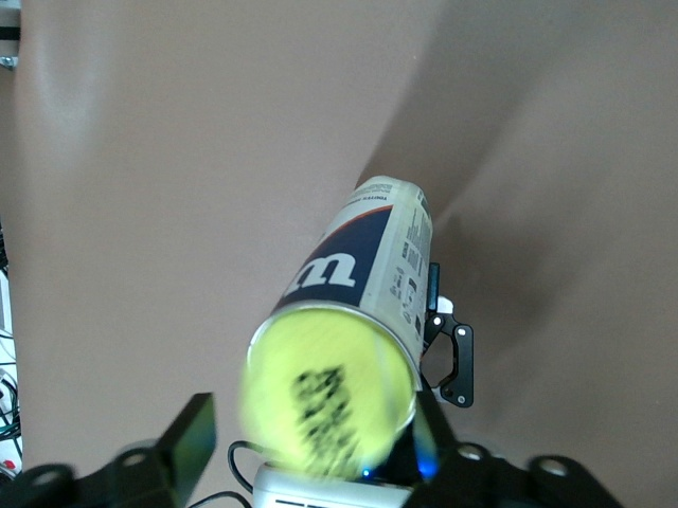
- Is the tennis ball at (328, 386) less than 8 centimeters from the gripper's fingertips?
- yes
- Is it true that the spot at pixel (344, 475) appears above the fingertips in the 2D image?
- No.
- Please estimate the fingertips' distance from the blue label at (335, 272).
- 54 millimeters from the fingertips.
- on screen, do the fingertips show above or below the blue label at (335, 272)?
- The fingertips appear below the blue label at (335, 272) in the photo.
